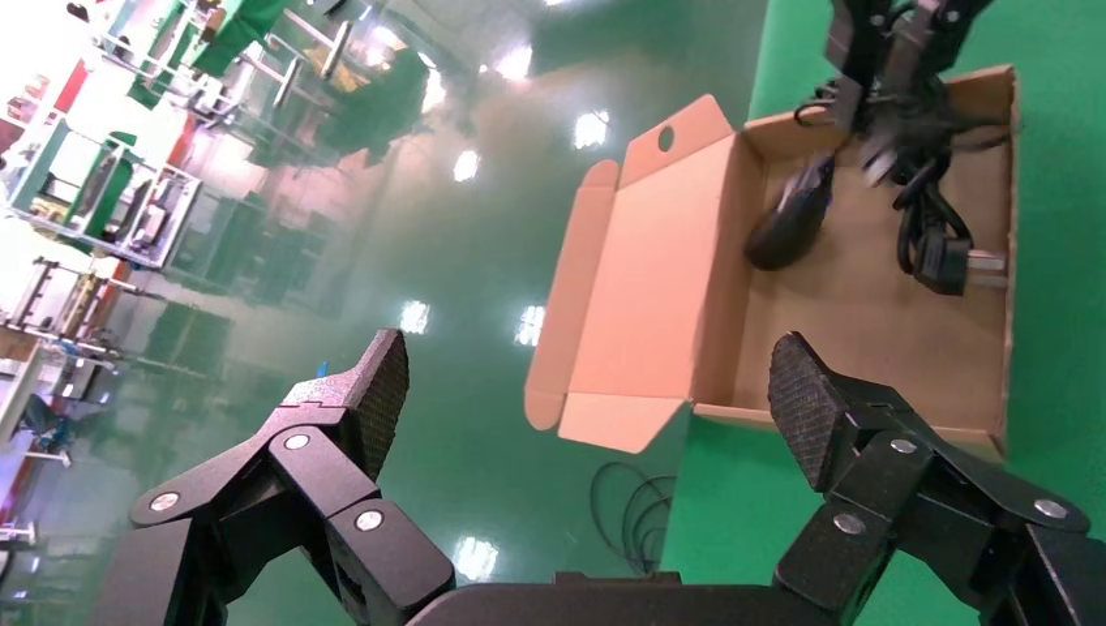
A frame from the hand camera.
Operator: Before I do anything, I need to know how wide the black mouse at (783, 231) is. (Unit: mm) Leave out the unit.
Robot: 36
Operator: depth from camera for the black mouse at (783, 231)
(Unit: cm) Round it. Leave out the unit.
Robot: 44
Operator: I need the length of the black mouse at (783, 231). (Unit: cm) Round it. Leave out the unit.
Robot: 9
